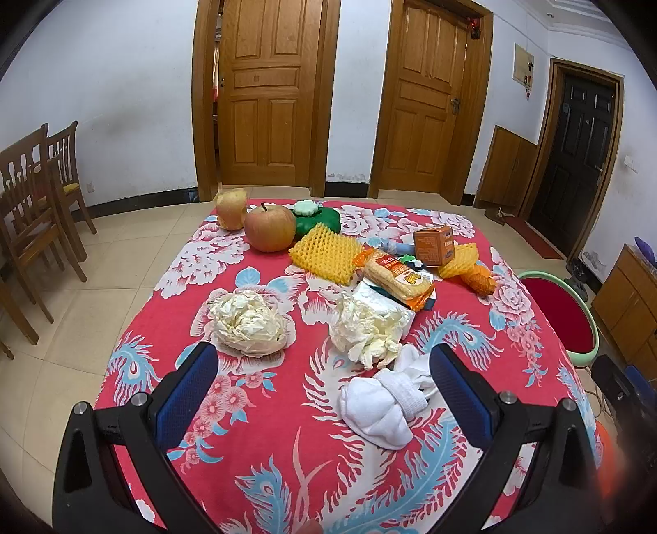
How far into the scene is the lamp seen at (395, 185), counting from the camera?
Not in the image.
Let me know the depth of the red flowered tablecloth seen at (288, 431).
16.4 centimeters.
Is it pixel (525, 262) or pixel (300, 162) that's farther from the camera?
Pixel (300, 162).
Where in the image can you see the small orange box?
(434, 245)
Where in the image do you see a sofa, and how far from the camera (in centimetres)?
Not visible.
